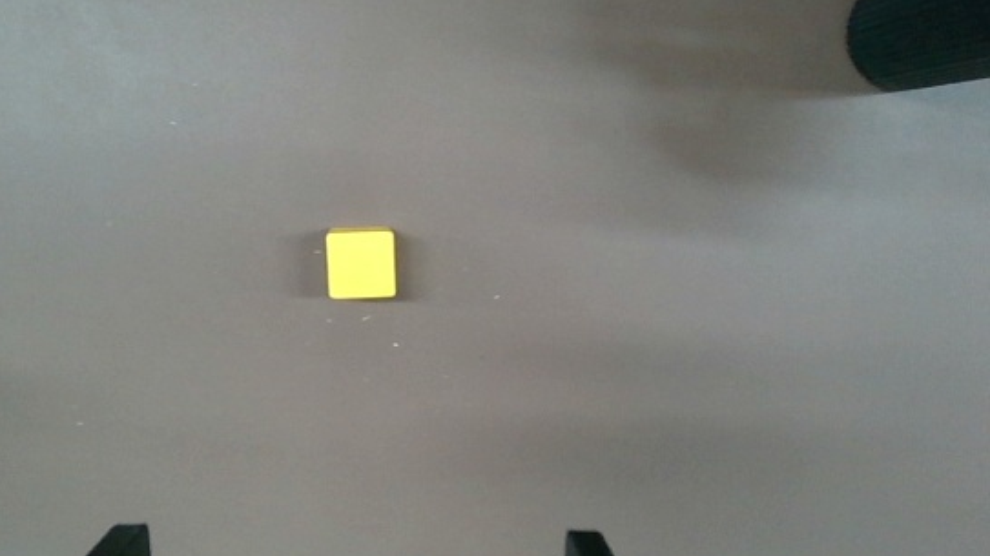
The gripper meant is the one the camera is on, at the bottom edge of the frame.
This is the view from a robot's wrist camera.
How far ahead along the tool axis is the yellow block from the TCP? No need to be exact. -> Estimated 373 mm.
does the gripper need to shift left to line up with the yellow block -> yes
